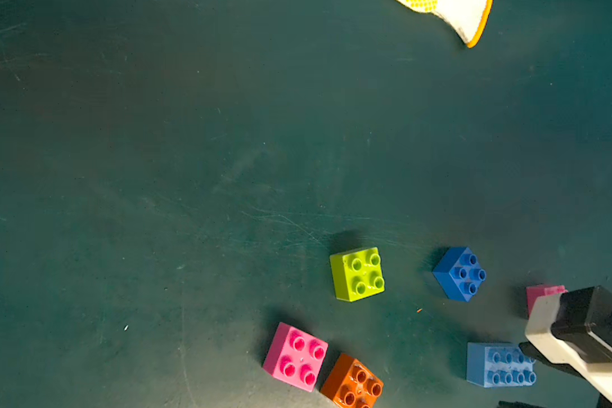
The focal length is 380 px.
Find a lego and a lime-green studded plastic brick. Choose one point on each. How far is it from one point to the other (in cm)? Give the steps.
Lego: at (295, 354), depth: about 24.3 cm
Lime-green studded plastic brick: at (355, 265), depth: about 27.0 cm
Offset across the image: about 6.4 cm
Depth offset = 27.0 - 24.3 = 2.7 cm
Distance = sqrt(offset across the image^2 + depth offset^2) = sqrt(6.4^2 + 2.7^2) = 6.9 cm
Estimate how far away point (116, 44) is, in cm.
23.0
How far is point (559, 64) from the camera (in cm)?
42.3
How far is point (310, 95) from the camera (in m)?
0.284
